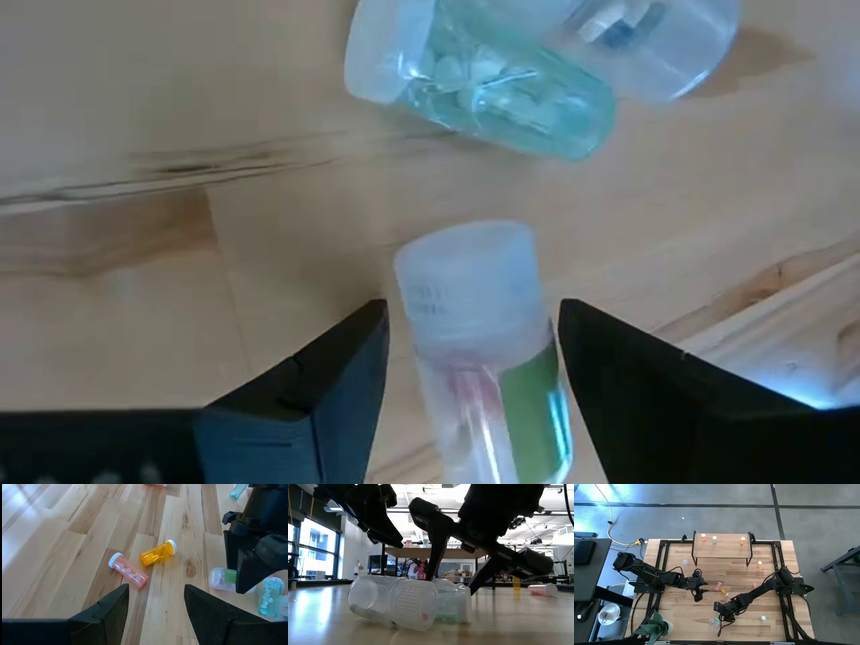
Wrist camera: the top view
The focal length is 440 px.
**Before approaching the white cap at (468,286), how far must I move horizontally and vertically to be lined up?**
left: 5 mm, up: 17 mm

